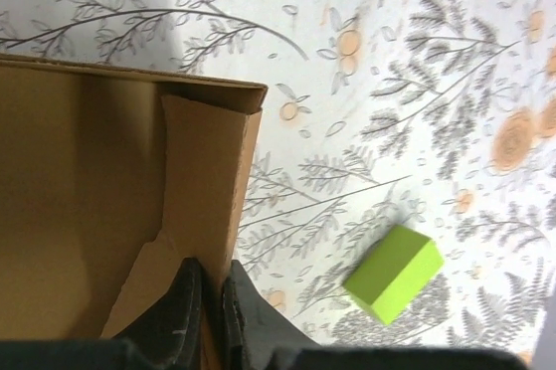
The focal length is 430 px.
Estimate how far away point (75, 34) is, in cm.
14.7
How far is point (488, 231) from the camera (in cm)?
29.8
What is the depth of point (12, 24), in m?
0.138
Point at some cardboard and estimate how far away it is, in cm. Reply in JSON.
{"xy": [16, 182], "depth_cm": 15.0}
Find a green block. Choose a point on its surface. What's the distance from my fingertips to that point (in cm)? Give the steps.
Where the fingertips would meet: pixel (215, 270), depth: about 14.9 cm
Green block: pixel (402, 263), depth: about 23.4 cm
Ahead = object depth - fingertip depth = 23.4 - 14.9 = 8.5 cm
Right of the fingertips: about 10.2 cm
Down from the fingertips: about 0.6 cm
Distance = sqrt(ahead^2 + right^2 + down^2) = sqrt(8.5^2 + 10.2^2 + 0.6^2) = 13.3 cm
